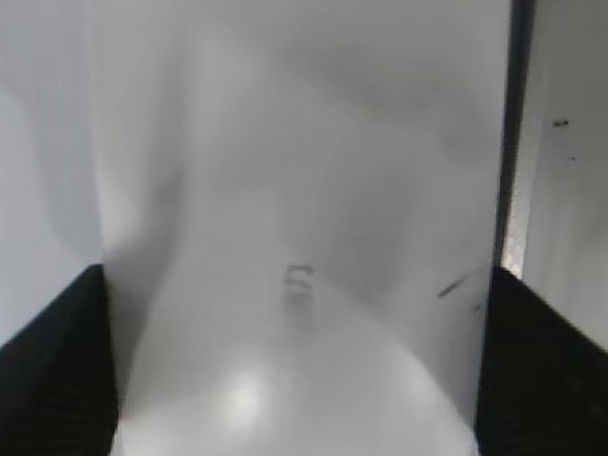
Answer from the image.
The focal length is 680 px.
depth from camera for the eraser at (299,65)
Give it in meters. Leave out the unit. 0.093
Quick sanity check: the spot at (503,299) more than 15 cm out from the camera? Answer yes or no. no
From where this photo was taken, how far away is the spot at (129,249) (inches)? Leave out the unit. 4.1
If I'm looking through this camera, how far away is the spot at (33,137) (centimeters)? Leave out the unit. 15.0
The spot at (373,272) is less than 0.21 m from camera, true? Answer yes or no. yes
